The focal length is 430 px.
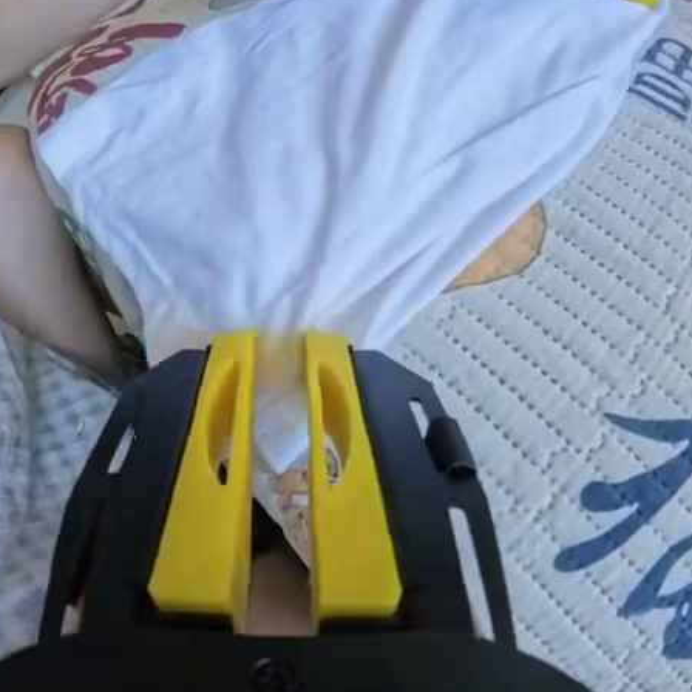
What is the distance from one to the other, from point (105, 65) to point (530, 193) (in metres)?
0.318

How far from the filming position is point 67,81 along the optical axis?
270 millimetres

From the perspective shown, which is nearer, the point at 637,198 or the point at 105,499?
the point at 105,499

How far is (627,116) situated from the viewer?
0.502 ft

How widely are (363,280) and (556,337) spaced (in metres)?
0.070

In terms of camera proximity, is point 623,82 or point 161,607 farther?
point 623,82

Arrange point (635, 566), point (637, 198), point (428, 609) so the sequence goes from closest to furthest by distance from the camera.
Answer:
point (428, 609) < point (635, 566) < point (637, 198)

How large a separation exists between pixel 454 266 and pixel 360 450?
92 mm

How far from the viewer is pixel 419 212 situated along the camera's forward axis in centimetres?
15.9

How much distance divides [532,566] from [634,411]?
57 mm

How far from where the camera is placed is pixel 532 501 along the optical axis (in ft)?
0.400

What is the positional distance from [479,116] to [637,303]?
0.098 metres

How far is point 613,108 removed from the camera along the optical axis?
15.6 cm

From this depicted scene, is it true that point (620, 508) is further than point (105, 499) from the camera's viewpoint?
Yes

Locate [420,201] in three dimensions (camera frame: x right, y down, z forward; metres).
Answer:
(0.029, -0.055, 0.160)

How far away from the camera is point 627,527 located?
111 millimetres

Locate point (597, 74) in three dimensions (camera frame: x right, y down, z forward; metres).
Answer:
(0.117, -0.119, 0.158)

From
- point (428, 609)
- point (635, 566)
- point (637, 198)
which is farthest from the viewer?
point (637, 198)

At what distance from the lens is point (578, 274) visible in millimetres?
144

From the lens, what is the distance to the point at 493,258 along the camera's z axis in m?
0.153

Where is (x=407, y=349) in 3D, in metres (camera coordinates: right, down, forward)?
(0.021, 0.001, 0.149)

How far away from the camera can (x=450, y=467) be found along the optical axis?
8.0 cm

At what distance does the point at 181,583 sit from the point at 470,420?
4.02 inches
